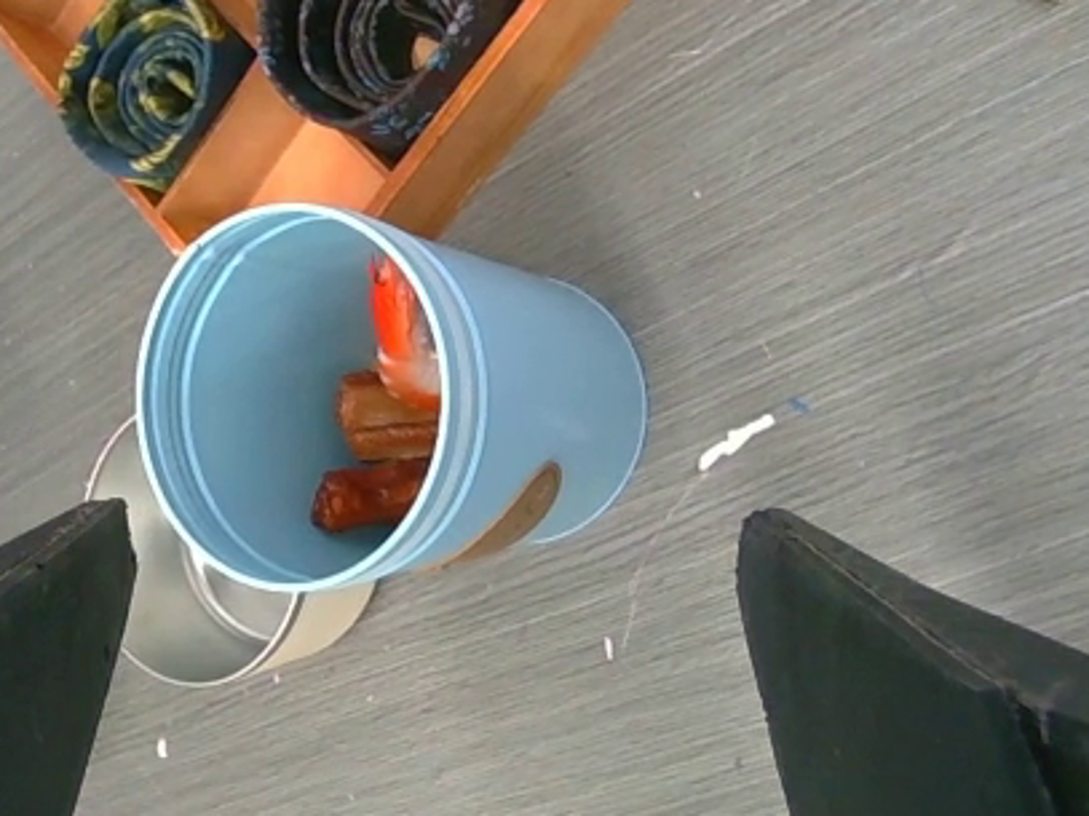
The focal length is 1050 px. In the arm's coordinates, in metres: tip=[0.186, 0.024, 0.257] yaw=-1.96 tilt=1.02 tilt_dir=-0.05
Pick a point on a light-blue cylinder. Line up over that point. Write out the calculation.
Light-blue cylinder: at (260, 317)
Where the gripper would land: (780, 490)
Gap right in the image ≈ -0.132 m
Gap up in the image ≈ 0.055 m
Image right, in the arm's axes = (cos(yaw), sin(yaw)) = (cos(-1.96), sin(-1.96)) = (-0.379, -0.925)
Image up, in the arm's axes = (-sin(yaw), cos(yaw)) = (0.925, -0.379)
Move = gap right × image right + gap up × image up = -0.132 × (-0.379, -0.925) + 0.055 × (0.925, -0.379) = (0.101, 0.101) m
New position = tip + move = (0.186, 0.024) + (0.101, 0.101) = (0.287, 0.125) m
Distance to move = √(0.101² + 0.101²) = 0.143 m
Lined up already (within 0.02 m)? 0.143 ≥ 0.02, so no
